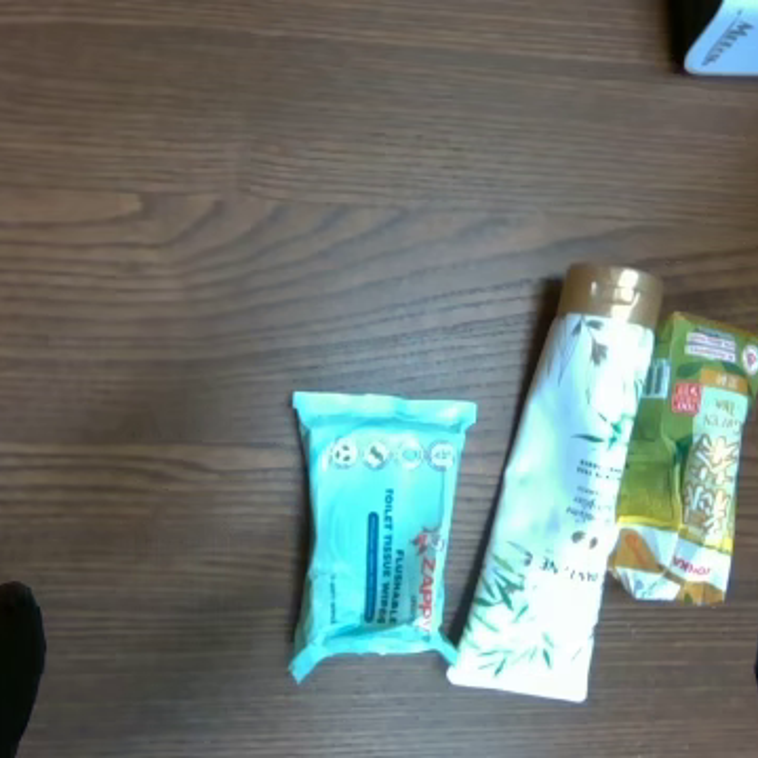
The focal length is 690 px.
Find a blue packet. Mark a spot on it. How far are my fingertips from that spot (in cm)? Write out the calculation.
Where the fingertips would meet: at (382, 623), depth ≈ 9.5 cm
Blue packet: at (382, 443), depth ≈ 31.8 cm
Ahead = object depth − fingertip depth = 31.8 − 9.5 = 22.3 cm
Right of the fingertips ≈ -0.3 cm
Down from the fingertips ≈ -0.5 cm
Total distance = √(ahead² + right² + down²) = √(22.3² + (-0.3)² + (-0.5)²) = 22.3 cm
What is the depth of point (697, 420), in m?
0.315
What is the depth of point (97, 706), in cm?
31.4
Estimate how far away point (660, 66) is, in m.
0.383
